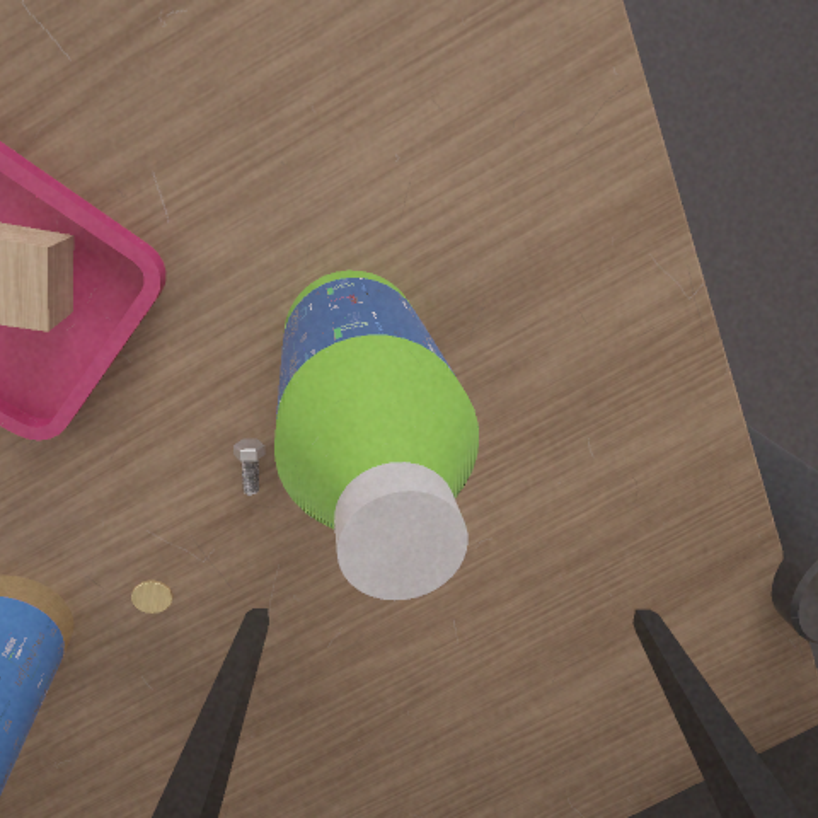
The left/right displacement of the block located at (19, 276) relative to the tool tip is 6 inches to the left.
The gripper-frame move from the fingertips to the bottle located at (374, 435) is 1 inch to the left, 1 inch up and 2 inches forward.
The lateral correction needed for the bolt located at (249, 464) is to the left.
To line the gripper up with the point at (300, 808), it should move 3 inches to the left and 13 inches down.
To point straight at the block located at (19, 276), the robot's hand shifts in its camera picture up.
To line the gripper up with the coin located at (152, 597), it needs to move 5 inches to the left.
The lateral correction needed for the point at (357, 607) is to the left.
